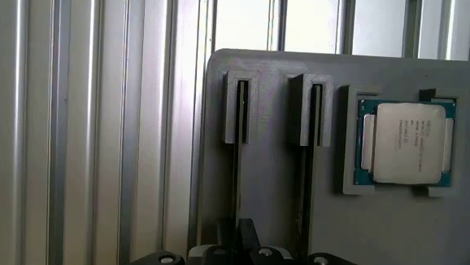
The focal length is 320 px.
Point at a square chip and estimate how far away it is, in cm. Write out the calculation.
Pixel: (409, 143)
Endpoints: (357, 141), (450, 145)
Span in the image = sqrt((450 - 357)^2 + (145 - 141)^2) = 93 px
Actual span ≈ 5.1 cm
Distance = focal length * actual span / span in the image = 320 * 5.1 / 93 = 17.5 cm
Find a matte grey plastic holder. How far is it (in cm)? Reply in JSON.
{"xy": [405, 247], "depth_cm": 18.1}
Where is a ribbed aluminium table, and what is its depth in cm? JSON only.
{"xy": [72, 142], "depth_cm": 17.8}
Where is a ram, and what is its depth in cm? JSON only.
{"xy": [236, 174], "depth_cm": 16.7}
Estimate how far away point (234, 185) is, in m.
0.169
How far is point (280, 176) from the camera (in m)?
0.176
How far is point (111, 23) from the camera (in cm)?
17.7
